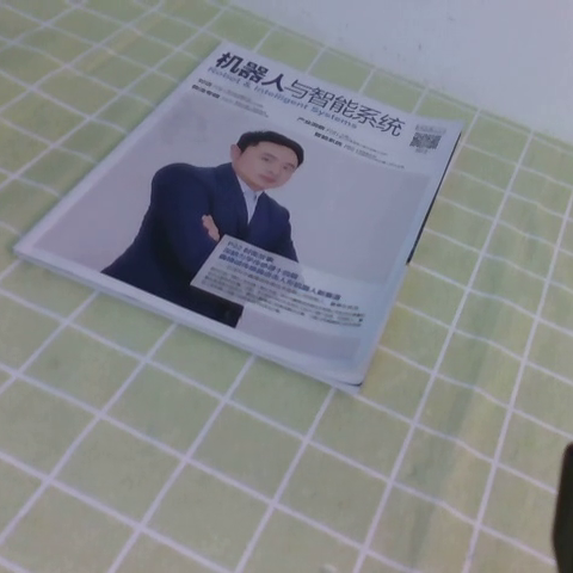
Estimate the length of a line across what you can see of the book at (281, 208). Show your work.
True size ≈ 21.1 cm
Edge pixels: (120, 144), (409, 259)
Size in the image = √((409 - 120)² + (259 - 144)²) = 311 px
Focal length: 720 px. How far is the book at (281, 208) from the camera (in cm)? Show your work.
Depth = focal length · true size / size in the image = 720 · 21.1 / 311 = 48.8 cm
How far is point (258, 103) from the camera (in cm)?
55.9
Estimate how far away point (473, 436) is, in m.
0.407
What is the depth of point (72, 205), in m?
0.450
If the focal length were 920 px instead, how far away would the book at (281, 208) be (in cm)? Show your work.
Depth = focal length · true size / size in the image = 920 · 21.1 / 311 = 62.4 cm
